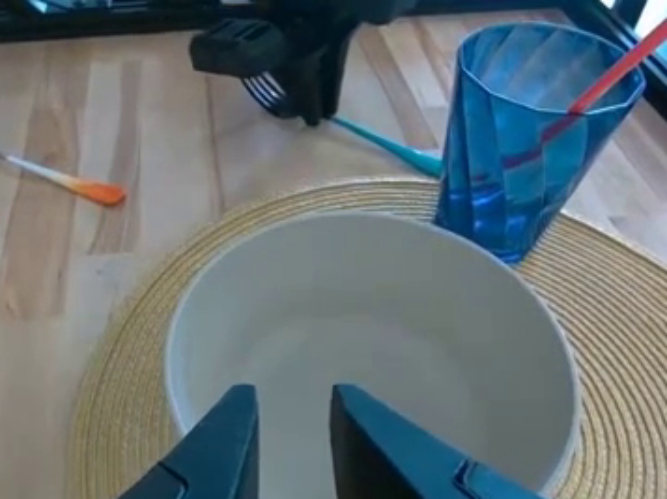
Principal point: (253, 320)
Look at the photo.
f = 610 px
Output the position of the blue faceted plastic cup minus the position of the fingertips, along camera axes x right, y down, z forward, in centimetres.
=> (12.5, -10.5, 18.3)
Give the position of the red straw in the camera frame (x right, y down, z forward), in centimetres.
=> (14.7, -9.9, 22.5)
